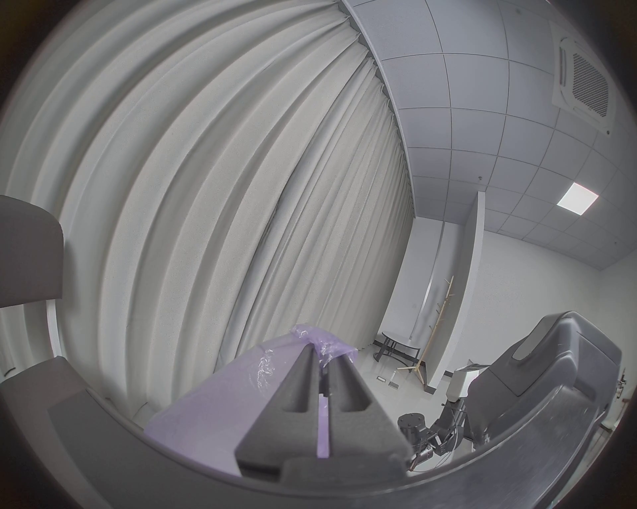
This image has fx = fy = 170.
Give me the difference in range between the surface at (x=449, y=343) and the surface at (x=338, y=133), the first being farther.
It's 820 millimeters farther away.
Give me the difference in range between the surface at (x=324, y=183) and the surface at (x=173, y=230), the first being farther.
It's 472 millimeters farther away.
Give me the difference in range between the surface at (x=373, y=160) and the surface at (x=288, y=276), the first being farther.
It's 473 millimeters farther away.
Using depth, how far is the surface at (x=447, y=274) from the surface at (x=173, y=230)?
Looks like 3985 millimeters.
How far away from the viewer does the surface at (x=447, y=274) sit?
About 2951 millimeters.
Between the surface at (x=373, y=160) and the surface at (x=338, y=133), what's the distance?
I'd say 636 millimeters.
